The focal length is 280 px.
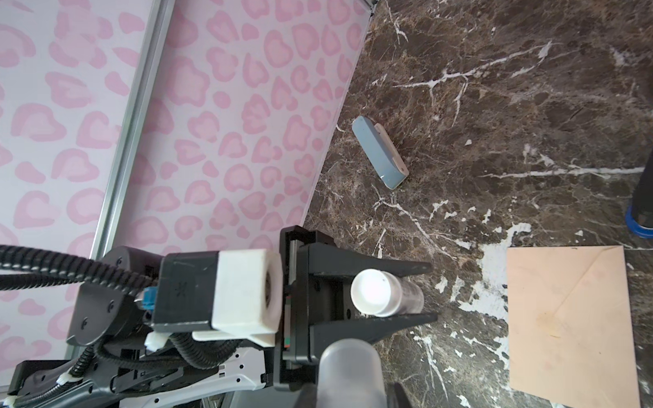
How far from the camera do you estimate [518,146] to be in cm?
36.2

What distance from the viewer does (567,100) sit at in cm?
32.7

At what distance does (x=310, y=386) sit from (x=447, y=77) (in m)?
0.519

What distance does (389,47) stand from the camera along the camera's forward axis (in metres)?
0.615

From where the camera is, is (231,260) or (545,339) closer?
(231,260)

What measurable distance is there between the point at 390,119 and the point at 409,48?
0.140 meters

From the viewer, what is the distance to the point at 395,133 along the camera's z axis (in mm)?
548

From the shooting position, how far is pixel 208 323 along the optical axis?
11.1 cm

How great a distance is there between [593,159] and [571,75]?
11.1 centimetres

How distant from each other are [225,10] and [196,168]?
0.313 meters

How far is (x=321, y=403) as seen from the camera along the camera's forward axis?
0.272ft

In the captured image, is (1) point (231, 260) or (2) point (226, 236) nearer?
(1) point (231, 260)

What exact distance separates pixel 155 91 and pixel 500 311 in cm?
69.4

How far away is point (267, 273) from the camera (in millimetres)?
124

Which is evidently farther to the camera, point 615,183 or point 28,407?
point 28,407

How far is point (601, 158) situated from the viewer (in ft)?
0.951

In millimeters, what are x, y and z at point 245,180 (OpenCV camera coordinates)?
(-201, -55, 720)

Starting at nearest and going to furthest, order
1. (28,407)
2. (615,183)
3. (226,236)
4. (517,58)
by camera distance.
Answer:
(615,183) → (28,407) → (517,58) → (226,236)

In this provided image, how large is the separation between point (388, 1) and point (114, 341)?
0.752 m

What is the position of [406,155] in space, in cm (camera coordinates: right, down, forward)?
(15.3, -8.5, 51.3)

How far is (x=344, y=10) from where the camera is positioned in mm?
728

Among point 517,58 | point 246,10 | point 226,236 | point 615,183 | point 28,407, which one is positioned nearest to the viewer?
point 615,183

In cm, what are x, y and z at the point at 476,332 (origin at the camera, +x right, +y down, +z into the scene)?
(20.6, 16.5, 35.5)
